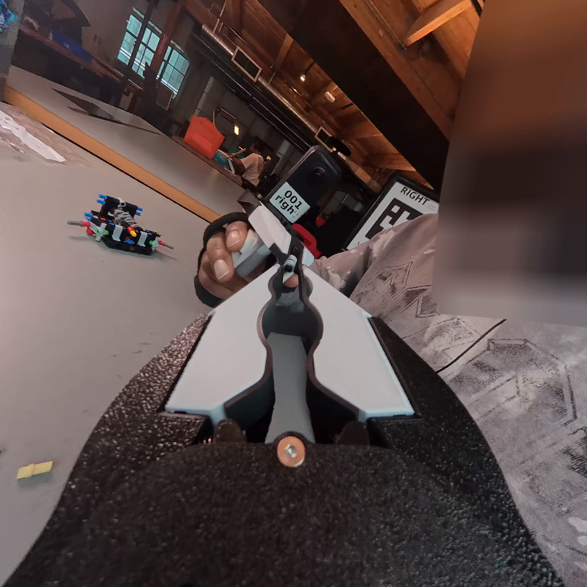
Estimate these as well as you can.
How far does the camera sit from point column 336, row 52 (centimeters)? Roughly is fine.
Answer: 316 centimeters
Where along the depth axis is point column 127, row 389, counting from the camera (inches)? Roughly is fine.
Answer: 3 inches
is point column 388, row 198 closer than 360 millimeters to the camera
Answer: Nope
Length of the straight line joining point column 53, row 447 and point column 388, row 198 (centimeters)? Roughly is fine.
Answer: 90 centimeters
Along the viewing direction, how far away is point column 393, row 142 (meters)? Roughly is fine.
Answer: 3.79 meters
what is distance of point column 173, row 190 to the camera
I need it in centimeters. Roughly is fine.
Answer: 62 centimeters
